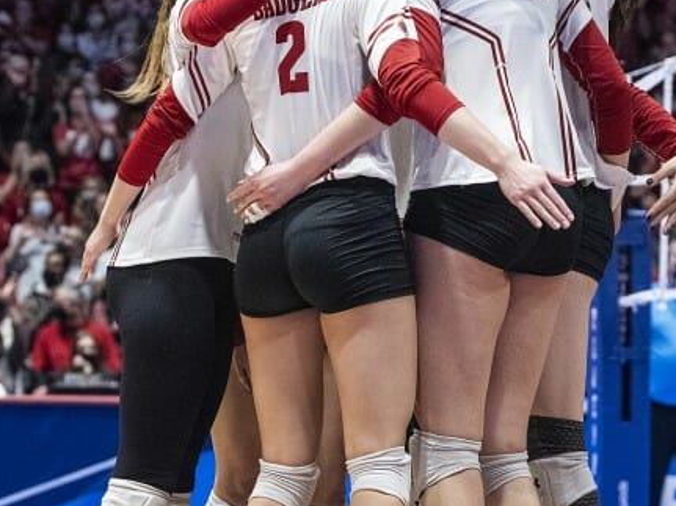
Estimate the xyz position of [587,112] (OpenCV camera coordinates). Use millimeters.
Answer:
(626, -355, 5171)

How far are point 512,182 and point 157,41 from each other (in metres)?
1.34

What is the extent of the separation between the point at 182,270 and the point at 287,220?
1.29 feet

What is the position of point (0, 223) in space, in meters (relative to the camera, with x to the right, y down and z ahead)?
(-2.68, -0.24, 16.22)

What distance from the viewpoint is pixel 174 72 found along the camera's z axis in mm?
4898

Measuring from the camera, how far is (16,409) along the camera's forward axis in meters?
10.8

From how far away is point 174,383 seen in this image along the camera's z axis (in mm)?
4793

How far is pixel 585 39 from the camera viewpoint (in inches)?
197

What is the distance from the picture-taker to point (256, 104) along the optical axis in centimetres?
475

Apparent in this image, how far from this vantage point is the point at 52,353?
45.0ft

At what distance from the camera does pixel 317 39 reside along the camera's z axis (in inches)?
183

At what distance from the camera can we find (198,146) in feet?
16.3

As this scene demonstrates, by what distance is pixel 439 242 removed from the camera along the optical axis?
466cm

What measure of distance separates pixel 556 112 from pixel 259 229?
0.76m

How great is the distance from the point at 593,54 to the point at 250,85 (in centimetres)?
87

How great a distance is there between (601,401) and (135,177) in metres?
5.26

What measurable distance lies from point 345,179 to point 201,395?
0.67m

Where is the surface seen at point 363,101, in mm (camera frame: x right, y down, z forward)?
(55, -335, 4517)
